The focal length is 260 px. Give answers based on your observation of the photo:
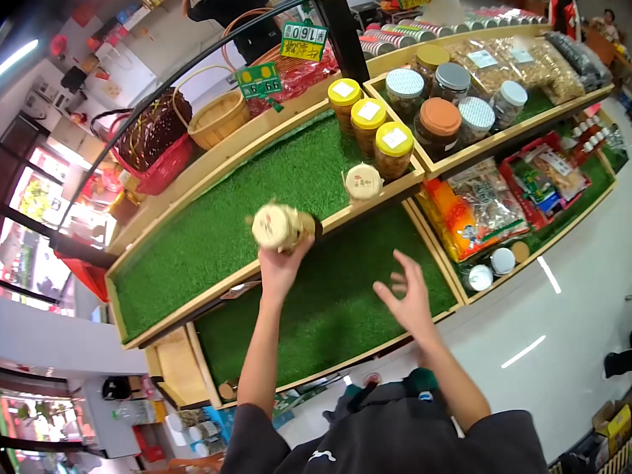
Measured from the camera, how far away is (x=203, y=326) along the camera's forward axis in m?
1.16

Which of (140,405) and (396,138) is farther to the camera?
(140,405)

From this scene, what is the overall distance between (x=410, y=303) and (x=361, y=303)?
514 millimetres

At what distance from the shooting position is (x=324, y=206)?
64.6 centimetres

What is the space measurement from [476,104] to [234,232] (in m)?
0.73

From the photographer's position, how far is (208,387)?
0.97m

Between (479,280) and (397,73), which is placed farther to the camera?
(479,280)

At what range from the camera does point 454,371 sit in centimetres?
36.1

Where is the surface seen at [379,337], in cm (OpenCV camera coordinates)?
(23.9, 38.2, 91.6)

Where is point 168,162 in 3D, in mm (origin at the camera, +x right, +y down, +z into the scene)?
(-500, -257, 747)

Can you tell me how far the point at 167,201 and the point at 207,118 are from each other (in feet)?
1.25

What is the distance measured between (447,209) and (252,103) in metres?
0.81

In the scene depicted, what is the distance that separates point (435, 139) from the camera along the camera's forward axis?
20.92 inches

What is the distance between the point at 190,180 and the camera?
814mm

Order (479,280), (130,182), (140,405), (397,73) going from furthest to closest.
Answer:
(140,405) → (130,182) → (479,280) → (397,73)

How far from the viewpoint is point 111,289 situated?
80.5 cm

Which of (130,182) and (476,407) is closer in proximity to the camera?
(476,407)

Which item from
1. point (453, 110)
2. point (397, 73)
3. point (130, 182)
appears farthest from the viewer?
point (130, 182)

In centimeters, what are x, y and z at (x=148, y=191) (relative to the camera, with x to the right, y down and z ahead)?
(-56.8, -16.0, 73.4)

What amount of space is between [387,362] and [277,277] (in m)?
1.45

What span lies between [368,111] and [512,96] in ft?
1.19

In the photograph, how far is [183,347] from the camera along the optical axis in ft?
4.15

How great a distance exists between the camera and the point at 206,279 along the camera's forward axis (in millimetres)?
707
